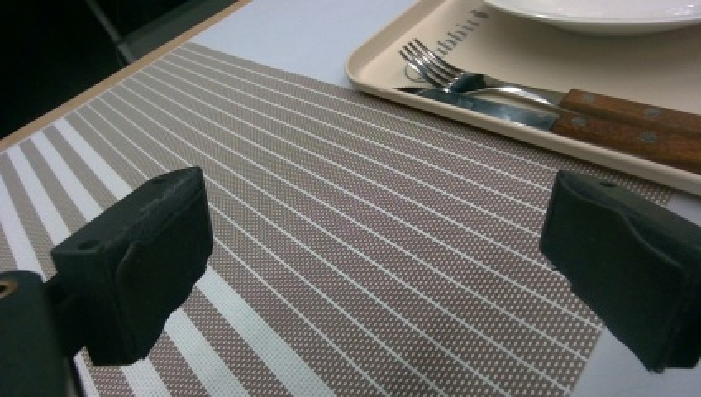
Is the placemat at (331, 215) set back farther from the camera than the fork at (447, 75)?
no
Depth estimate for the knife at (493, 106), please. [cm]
Close to 20.3 cm.
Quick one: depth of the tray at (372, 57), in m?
Estimated at 0.276 m.
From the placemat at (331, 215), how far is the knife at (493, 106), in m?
I get 0.111 m.
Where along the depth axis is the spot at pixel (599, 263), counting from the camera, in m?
I'd estimate 0.076 m.
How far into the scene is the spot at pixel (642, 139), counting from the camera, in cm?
Roughly 15.4 cm.
